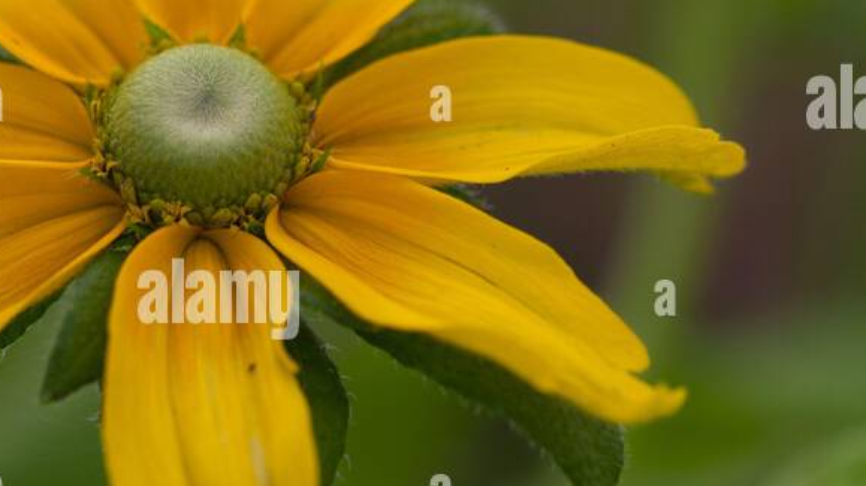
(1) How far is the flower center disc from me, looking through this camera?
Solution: 0.255 m
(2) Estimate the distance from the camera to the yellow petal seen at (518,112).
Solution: 0.261 m
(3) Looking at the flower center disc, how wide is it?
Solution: 0.016 m
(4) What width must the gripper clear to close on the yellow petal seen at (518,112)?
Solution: 0.011 m
